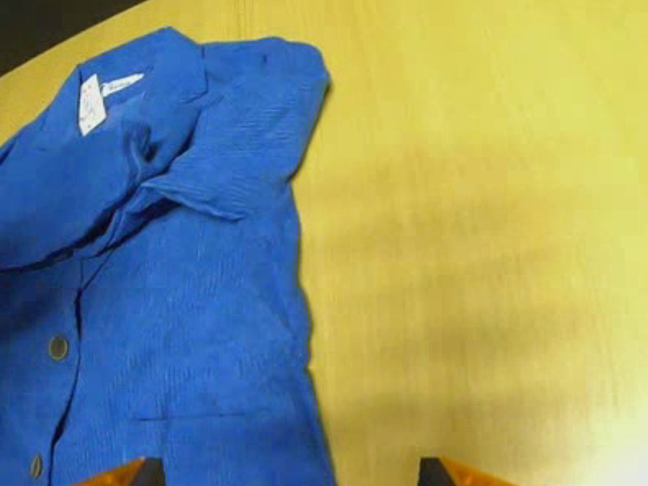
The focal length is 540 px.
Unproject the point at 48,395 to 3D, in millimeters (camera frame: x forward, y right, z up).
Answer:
(359, -218, -137)

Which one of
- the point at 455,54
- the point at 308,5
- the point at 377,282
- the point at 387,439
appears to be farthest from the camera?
the point at 308,5

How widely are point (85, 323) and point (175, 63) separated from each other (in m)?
0.30

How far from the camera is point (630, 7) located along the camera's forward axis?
0.35 meters

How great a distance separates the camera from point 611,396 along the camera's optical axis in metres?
0.24

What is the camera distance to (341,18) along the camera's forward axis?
45.5cm

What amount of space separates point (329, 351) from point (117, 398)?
0.16m

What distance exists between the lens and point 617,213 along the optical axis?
0.29 meters

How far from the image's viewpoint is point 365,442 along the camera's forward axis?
28.0 cm

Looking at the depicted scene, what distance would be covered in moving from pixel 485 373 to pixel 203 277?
7.97 inches

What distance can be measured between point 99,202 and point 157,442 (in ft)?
0.77

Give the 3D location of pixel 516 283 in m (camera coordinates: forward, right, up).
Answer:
(0.294, 0.114, -0.026)

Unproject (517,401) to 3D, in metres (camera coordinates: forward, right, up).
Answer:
(0.262, 0.108, -0.097)

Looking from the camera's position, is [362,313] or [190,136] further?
[190,136]

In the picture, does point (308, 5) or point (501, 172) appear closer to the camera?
point (501, 172)

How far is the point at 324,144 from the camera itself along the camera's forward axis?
0.39 m

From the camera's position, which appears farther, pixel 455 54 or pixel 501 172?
pixel 455 54

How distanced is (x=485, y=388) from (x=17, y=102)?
67.4cm

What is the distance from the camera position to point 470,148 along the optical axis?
34.7cm

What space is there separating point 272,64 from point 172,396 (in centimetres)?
31.7

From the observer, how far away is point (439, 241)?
1.062 ft

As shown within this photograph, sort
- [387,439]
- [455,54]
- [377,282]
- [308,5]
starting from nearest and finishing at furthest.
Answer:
[387,439] < [377,282] < [455,54] < [308,5]

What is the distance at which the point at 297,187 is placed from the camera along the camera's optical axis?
1.250ft
